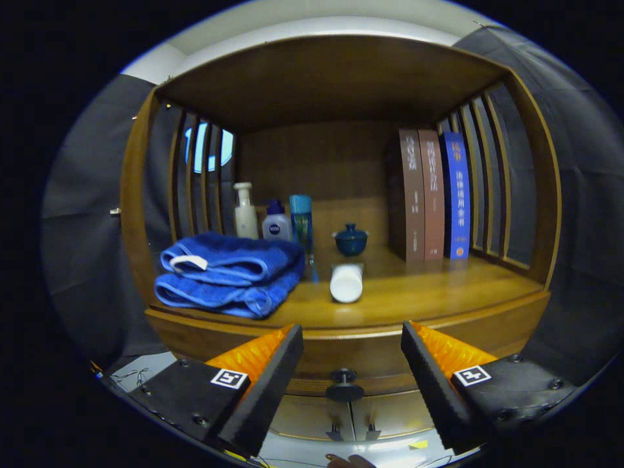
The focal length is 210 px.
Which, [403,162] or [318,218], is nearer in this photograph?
[403,162]

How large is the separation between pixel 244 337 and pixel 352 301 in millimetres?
124

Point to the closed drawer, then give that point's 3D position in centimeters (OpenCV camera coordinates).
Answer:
(360, 363), at (3.8, 13.5, 15.5)

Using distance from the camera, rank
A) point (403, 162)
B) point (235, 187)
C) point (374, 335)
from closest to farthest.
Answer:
point (374, 335)
point (403, 162)
point (235, 187)

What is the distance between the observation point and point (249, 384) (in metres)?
0.065

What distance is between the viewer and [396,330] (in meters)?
0.155

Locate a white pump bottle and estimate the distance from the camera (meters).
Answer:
(246, 211), 0.409 meters

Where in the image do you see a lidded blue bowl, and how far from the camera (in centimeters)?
(351, 241), 39.4 centimeters

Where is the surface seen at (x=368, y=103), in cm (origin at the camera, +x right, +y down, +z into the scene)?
(10.3, -32.5, 36.5)

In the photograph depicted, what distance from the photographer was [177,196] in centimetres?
30.6

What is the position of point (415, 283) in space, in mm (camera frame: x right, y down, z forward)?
(133, 73, 245)

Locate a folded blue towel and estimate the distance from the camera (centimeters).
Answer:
(226, 273), 22.4 centimeters

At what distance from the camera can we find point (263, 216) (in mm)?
530

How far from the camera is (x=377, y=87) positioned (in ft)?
0.936

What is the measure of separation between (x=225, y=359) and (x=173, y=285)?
0.175 metres

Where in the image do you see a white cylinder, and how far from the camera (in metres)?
(346, 283), 0.220 metres

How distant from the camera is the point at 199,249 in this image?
267 mm

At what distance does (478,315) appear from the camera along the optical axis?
0.461 ft

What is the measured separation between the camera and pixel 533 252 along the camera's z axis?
159 mm

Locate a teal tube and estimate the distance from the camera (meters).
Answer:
(301, 218), 0.385 meters

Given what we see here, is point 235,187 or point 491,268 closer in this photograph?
point 491,268

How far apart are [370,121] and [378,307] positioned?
503 millimetres

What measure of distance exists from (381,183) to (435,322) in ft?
1.338
